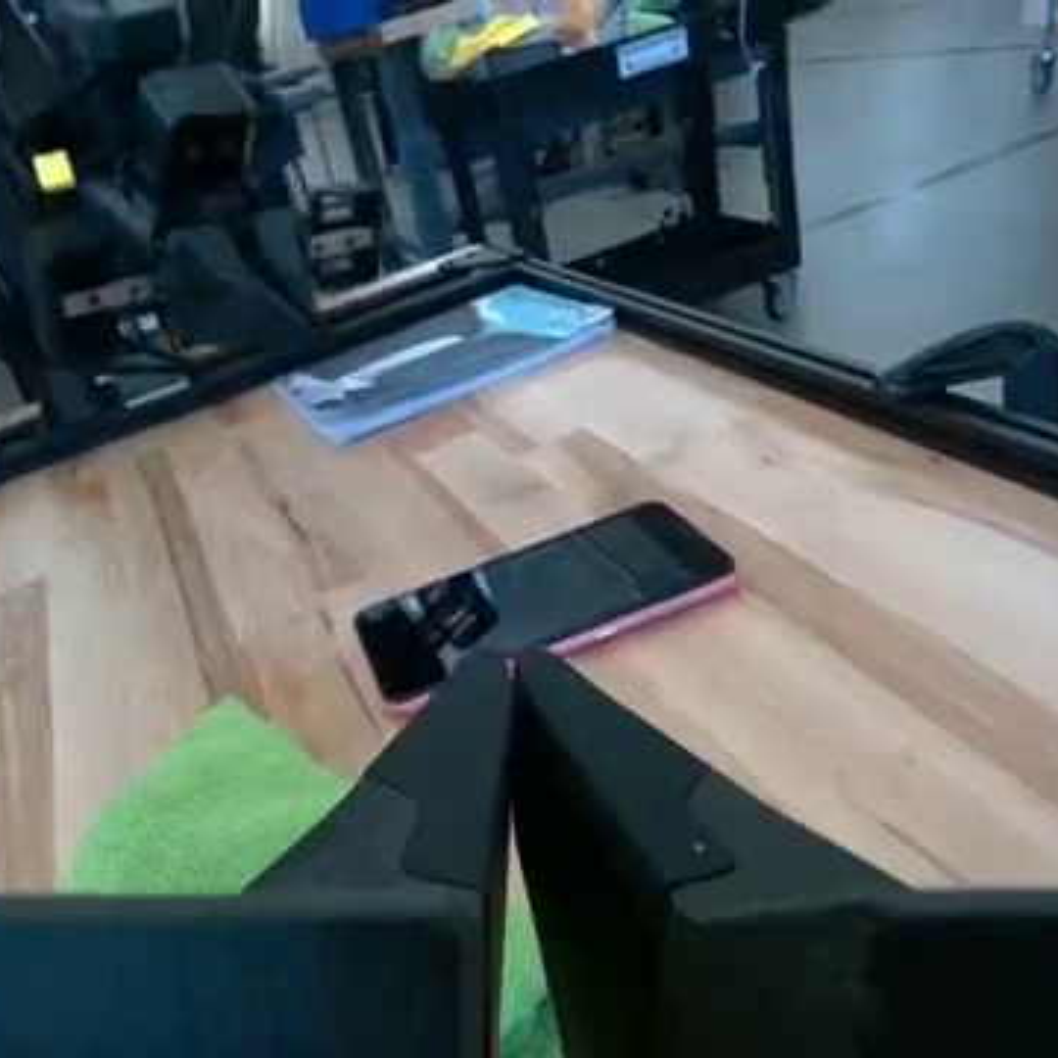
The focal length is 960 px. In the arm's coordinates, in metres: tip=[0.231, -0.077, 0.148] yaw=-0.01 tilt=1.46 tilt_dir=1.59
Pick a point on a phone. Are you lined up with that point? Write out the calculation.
Phone: at (627, 568)
Going straight down, the gripper lands: below the picture
Gap right in the picture ≈ 0.040 m
Gap up in the picture ≈ 0.263 m
Picture right, in the arm's axes = (cos(yaw), sin(yaw)) = (cos(-0.01), sin(-0.01)) = (1.000, -0.010)
Picture up, in the arm's axes = (-sin(yaw), cos(yaw)) = (0.010, 1.000)
Move = gap right · picture right + gap up · picture up = 0.040 · (1.000, -0.010) + 0.263 · (0.010, 1.000) = (0.043, 0.263) m
Target = tip + move = (0.231, -0.077) + (0.043, 0.263) = (0.274, 0.186) m
Length of the move = √(0.043² + 0.263²) = 0.266 m
Lined up (within 0.02 m)? 0.266 ≥ 0.02, so no
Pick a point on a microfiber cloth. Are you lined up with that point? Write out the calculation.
Microfiber cloth: at (230, 794)
Going straight down, the gripper lands: below the picture
Gap right in the picture ≈ -0.103 m
Gap up in the picture ≈ 0.140 m
Picture right, in the arm's axes = (cos(yaw), sin(yaw)) = (cos(-0.01), sin(-0.01)) = (1.000, -0.010)
Picture up, in the arm's axes = (-sin(yaw), cos(yaw)) = (0.010, 1.000)
Move = gap right · picture right + gap up · picture up = -0.103 · (1.000, -0.010) + 0.140 · (0.010, 1.000) = (-0.102, 0.141) m
Target = tip + move = (0.231, -0.077) + (-0.102, 0.141) = (0.129, 0.064) m
Length of the move = √((-0.102)² + 0.141²) = 0.174 m
Lined up (within 0.02 m)? 0.174 ≥ 0.02, so no
